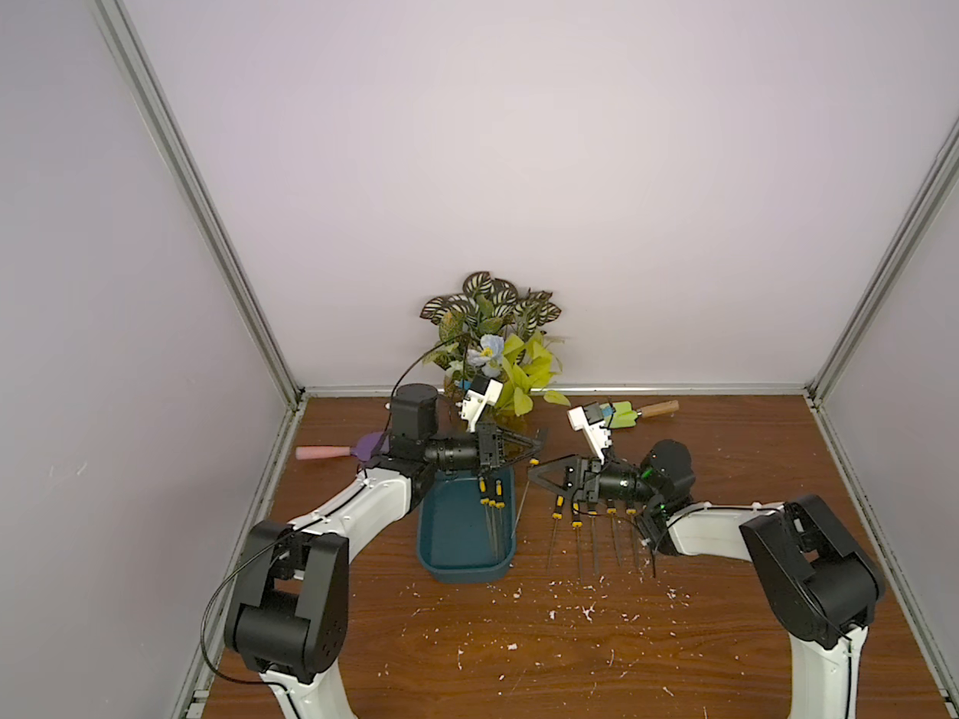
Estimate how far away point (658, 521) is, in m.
0.77
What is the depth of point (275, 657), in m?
0.50
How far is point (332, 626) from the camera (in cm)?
51.5
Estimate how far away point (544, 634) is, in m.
0.89
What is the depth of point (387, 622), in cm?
91.0
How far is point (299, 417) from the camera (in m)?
1.23
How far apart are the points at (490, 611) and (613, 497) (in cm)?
29.4
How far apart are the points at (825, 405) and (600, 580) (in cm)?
72.1
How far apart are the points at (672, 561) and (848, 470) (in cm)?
48.8
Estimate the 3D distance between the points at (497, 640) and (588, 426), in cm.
37.6
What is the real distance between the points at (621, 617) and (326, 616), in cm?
54.8
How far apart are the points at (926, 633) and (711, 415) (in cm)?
53.9
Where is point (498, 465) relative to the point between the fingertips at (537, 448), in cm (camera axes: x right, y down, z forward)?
-5.7, 2.4, -4.5
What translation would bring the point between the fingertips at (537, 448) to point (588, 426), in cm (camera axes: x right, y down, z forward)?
7.4, -3.3, -3.4
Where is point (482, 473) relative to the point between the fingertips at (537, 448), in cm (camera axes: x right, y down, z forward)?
-8.2, 3.6, -2.6
